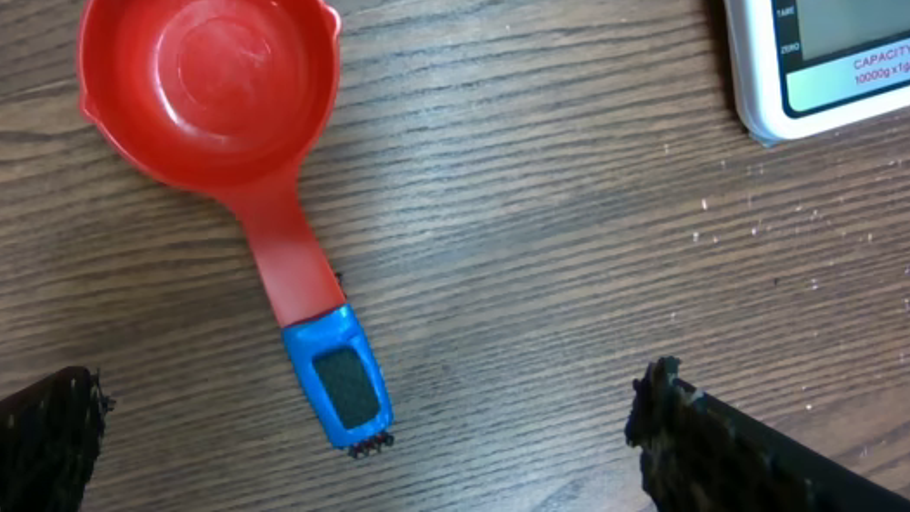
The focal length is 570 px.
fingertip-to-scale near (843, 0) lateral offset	Right: 135 millimetres.
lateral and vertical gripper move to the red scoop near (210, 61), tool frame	Left: 47 millimetres and up: 37 millimetres.
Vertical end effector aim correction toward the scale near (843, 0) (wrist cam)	Up.
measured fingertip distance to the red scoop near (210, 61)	111 millimetres.
